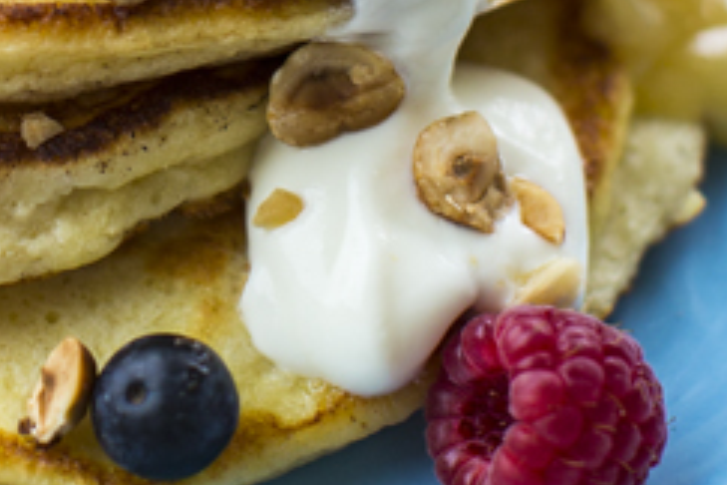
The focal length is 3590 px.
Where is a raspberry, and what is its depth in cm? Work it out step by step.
Location: (543, 417)
Edge pixels: (426, 402), (665, 432)
Apparent span = √((665 − 426)² + (432 − 402)²) = 241 px
True span ≈ 2.1 cm
Distance from the camera = focal length × true span ÷ apparent span = 3590 × 2.1 ÷ 241 = 31.3 cm
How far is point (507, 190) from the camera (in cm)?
33.5
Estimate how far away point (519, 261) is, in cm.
33.2
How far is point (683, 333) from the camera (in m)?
0.340
